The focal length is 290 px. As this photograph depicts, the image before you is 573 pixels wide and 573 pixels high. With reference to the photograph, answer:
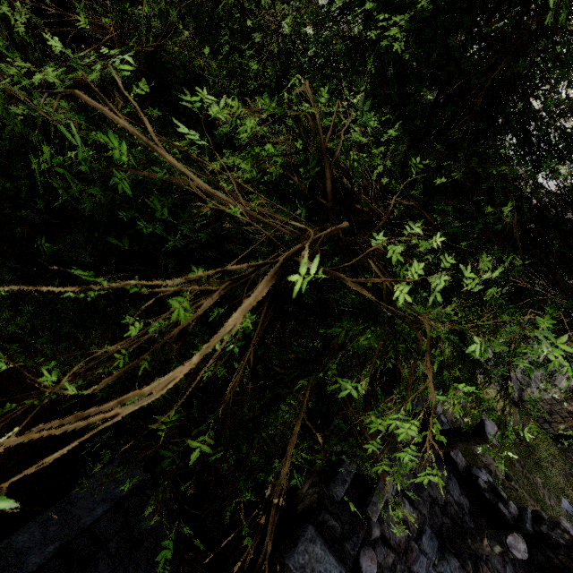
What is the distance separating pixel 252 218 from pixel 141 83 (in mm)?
591

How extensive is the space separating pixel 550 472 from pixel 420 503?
1461 centimetres

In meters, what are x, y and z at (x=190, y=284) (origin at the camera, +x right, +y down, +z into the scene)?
(-0.26, -0.01, 0.78)

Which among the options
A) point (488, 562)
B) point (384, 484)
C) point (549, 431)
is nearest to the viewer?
point (384, 484)

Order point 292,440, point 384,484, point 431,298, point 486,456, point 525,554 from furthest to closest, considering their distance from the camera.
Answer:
point 486,456 → point 525,554 → point 384,484 → point 292,440 → point 431,298

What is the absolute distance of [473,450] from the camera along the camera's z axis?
49.9 ft

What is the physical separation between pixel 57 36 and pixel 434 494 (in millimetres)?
18045

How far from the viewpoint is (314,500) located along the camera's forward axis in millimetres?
3775

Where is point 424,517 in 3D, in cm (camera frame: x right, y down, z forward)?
(460, 767, 953)

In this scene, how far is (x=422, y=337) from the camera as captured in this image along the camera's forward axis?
116 cm

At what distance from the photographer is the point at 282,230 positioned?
1.19 metres

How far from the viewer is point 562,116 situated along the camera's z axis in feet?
12.6

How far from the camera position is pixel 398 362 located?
4.21 ft

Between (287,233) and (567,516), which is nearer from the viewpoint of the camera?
(287,233)

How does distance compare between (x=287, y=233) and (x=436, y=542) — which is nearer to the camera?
(x=287, y=233)

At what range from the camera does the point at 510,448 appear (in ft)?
55.5

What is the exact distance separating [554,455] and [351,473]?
79.8 feet

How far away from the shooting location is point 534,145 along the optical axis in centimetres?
398

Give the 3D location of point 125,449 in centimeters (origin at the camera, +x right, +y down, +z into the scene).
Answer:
(-191, 195, 341)

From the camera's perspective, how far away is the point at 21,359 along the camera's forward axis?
9.30ft

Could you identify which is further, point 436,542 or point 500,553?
point 436,542

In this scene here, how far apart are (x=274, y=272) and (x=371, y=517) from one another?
170 inches

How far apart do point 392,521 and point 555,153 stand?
1038 cm
